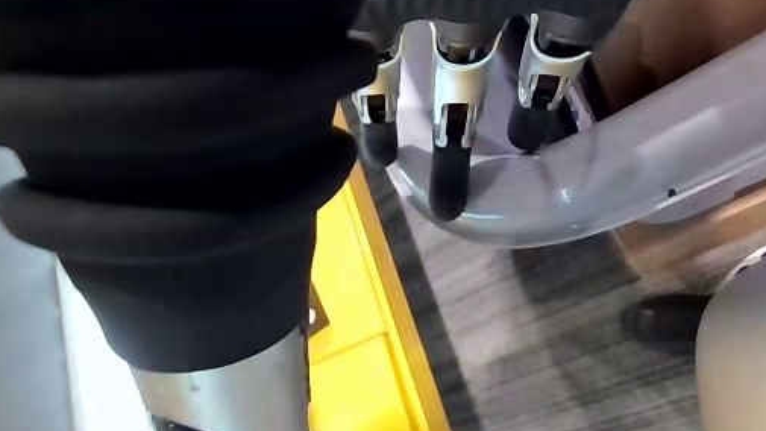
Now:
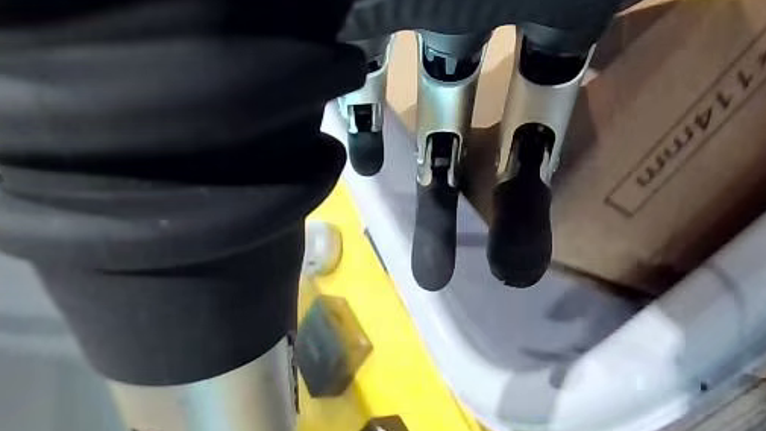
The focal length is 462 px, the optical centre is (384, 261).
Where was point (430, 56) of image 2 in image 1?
on the gripper
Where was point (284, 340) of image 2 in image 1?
on the gripper
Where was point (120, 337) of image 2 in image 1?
on the gripper
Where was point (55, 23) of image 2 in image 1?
on the gripper
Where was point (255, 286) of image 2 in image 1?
on the gripper
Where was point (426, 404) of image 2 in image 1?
[332, 245]
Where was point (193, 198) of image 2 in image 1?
on the gripper
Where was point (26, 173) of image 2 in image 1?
on the gripper
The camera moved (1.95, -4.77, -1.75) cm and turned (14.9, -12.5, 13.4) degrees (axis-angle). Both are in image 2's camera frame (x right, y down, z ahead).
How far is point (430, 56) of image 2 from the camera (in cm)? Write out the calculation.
Match in image 1: it moves with the camera, so can't triangulate
Depth ≈ 11.5 cm
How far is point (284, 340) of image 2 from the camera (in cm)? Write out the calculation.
Match in image 1: it moves with the camera, so can't triangulate
Depth ≈ 6.9 cm
